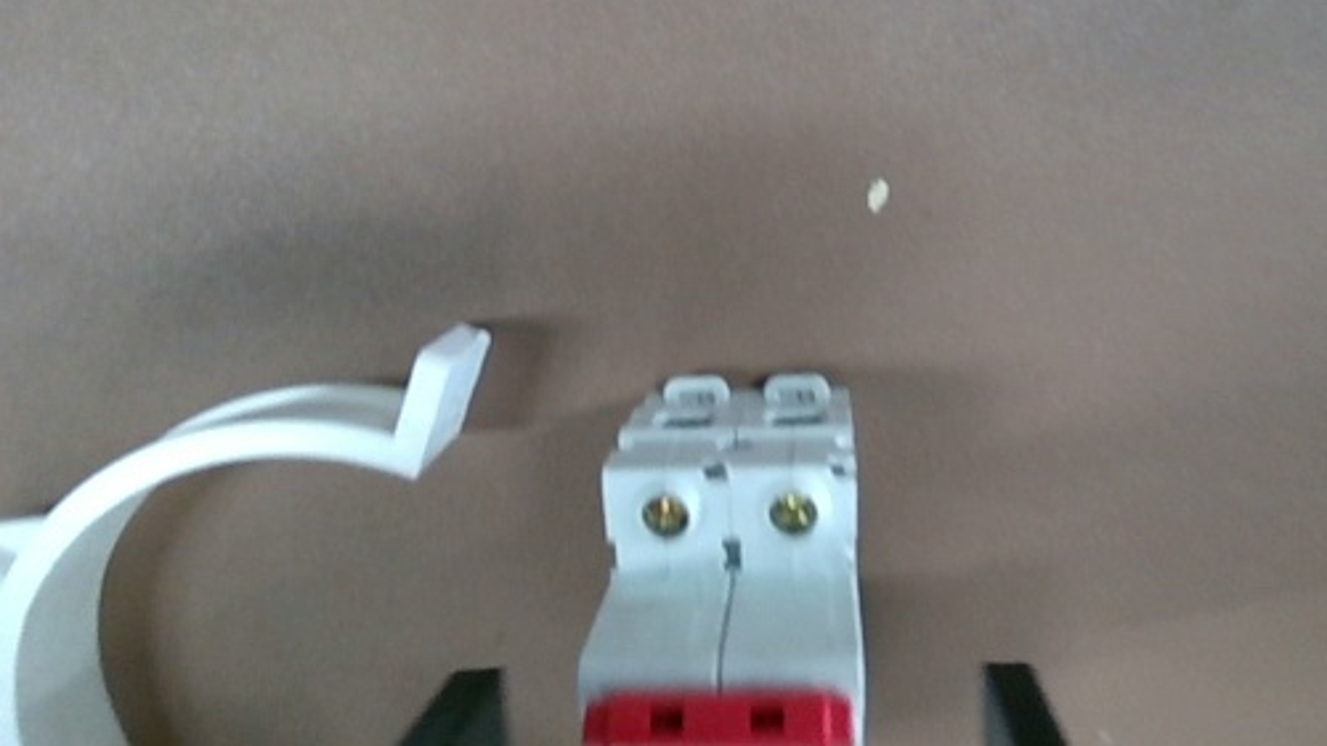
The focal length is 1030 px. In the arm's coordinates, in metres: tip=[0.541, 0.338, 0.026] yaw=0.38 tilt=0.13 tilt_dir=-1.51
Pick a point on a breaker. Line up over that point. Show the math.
Breaker: at (733, 712)
Where the gripper would land: (742, 702)
Error right in the image ≈ 0.003 m
Error up in the image ≈ 0.023 m
Image right, in the arm's axes = (cos(yaw), sin(yaw)) = (cos(0.38), sin(0.38)) = (0.929, 0.371)
Image up, in the arm's axes = (-sin(yaw), cos(yaw)) = (-0.371, 0.929)
Move = error right × image right + error up × image up = 0.003 × (0.929, 0.371) + 0.023 × (-0.371, 0.929) = (-0.006, 0.022) m
Target = tip + move = (0.541, 0.338) + (-0.006, 0.022) = (0.535, 0.360) m
Distance to move = √((-0.006)² + 0.022²) = 0.023 m
Lined up before the move (within 0.02 m)? 0.023 ≥ 0.02, so no
